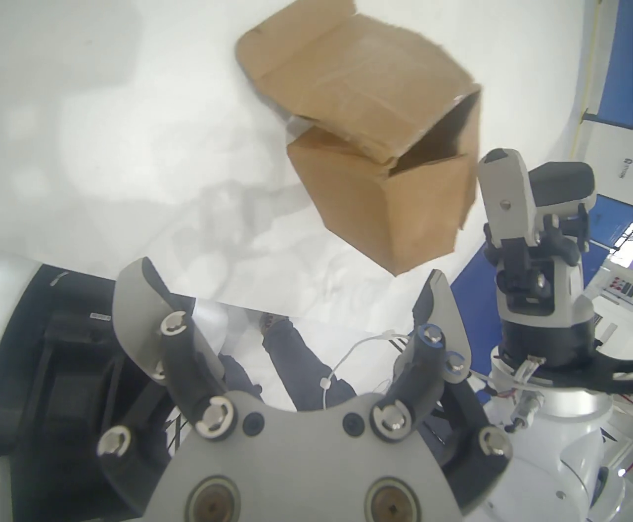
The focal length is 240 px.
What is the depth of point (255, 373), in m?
1.36
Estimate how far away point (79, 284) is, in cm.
46.1
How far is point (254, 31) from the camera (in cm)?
11.2
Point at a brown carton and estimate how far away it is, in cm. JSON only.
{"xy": [385, 165], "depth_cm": 9.7}
